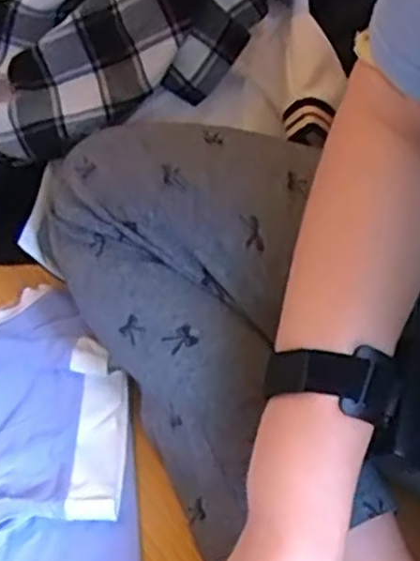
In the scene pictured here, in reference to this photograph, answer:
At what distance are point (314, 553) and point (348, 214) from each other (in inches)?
6.83

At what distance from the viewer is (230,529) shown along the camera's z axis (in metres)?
0.456

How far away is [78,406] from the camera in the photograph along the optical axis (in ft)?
1.836

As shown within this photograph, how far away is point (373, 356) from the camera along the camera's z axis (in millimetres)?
368

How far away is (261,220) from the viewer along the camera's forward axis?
0.481m

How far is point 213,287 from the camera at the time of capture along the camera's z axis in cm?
48.2

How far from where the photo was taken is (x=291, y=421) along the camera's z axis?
14.33 inches

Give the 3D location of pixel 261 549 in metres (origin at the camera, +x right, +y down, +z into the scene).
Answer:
(0.025, 0.130, 0.359)

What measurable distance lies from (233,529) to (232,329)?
122 millimetres

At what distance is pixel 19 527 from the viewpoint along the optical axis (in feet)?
1.620

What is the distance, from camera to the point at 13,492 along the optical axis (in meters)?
0.507

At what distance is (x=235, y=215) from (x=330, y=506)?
0.662 ft

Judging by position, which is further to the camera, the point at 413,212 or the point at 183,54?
the point at 183,54

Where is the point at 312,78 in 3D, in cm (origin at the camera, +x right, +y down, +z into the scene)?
(9.0, -17.5, 64.2)

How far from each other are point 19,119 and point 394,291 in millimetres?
379

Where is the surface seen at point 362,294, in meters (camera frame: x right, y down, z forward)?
(0.078, 0.007, 0.377)

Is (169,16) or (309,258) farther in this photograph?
(169,16)

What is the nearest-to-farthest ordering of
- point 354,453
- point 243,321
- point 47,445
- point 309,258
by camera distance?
point 354,453 → point 309,258 → point 243,321 → point 47,445

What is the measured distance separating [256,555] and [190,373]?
0.132m

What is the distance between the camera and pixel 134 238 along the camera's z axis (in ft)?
1.635

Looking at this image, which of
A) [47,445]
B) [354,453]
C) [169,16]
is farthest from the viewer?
[169,16]

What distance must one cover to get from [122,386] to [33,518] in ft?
0.387
